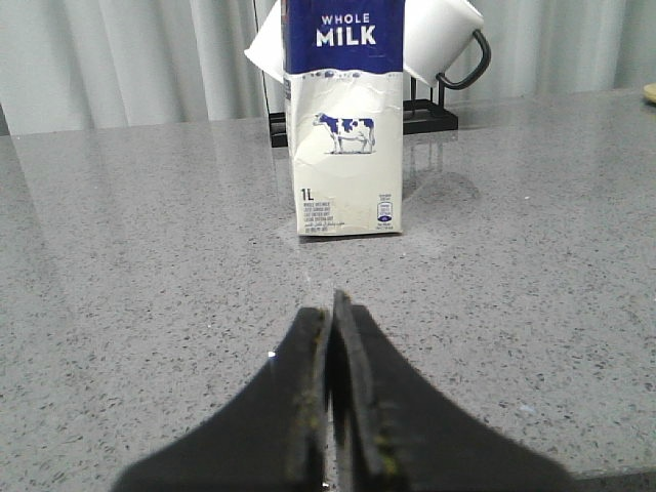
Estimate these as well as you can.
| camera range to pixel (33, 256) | 35.6 cm |
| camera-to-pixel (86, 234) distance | 38.6 cm |
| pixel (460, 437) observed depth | 6.2 cm |
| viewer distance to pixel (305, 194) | 33.4 cm |
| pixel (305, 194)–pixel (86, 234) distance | 17.9 cm |
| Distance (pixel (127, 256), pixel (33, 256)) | 6.9 cm |
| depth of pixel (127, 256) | 34.7 cm |
